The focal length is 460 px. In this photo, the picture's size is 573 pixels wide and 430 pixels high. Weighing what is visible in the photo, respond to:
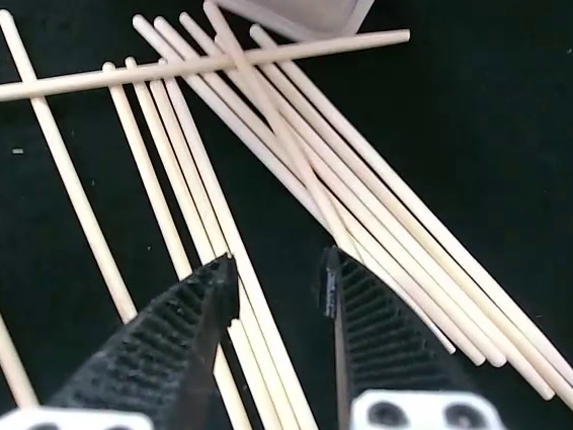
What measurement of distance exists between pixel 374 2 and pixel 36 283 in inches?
7.39

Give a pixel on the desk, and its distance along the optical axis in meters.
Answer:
(480,120), 0.200 meters

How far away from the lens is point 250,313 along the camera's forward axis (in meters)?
0.170

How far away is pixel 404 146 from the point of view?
0.637 ft

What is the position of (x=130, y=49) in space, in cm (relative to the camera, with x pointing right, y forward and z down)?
(-6.9, 19.9, -7.3)

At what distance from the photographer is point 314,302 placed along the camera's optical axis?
174 millimetres

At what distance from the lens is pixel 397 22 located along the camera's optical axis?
0.695ft

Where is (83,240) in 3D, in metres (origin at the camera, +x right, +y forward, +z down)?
(-0.078, 0.175, 0.010)

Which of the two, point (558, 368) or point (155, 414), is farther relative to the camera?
point (558, 368)

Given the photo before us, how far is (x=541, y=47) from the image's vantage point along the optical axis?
0.212 meters

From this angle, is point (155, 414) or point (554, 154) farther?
point (554, 154)

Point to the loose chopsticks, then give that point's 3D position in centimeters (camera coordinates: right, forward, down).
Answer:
(280, 159), at (-0.2, 18.8, -2.3)

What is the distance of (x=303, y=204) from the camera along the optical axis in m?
0.184

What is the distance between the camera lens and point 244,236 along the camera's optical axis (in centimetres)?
17.9

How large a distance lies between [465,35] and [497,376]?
0.146 m

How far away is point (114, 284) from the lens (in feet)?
0.558

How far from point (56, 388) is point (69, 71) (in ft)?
0.418

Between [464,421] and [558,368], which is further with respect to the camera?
[558,368]

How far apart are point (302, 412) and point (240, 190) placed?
8.5cm
